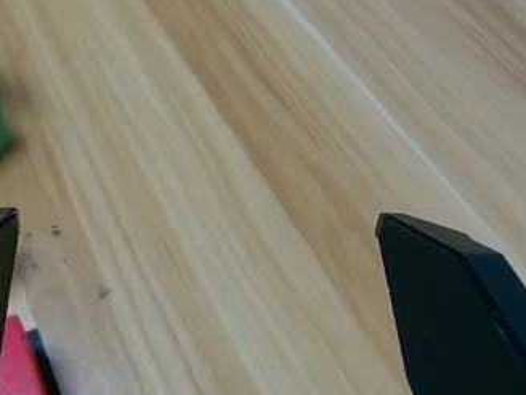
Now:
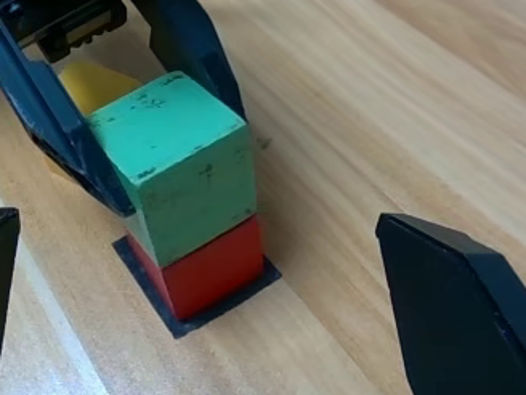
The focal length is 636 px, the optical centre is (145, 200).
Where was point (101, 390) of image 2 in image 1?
out of view
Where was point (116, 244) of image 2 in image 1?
out of view
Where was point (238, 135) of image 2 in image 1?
moved
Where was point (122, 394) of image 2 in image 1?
out of view
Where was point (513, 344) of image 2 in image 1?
on the gripper
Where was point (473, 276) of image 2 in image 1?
on the gripper
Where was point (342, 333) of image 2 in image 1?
out of view
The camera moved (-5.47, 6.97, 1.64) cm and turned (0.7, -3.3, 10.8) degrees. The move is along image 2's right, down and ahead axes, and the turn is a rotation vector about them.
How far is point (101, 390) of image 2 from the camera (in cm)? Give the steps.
Same point in image 1: out of view, so can't triangulate
Depth ≈ 24.9 cm
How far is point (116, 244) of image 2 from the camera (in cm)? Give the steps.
Same point in image 1: out of view, so can't triangulate
Depth ≈ 28.6 cm
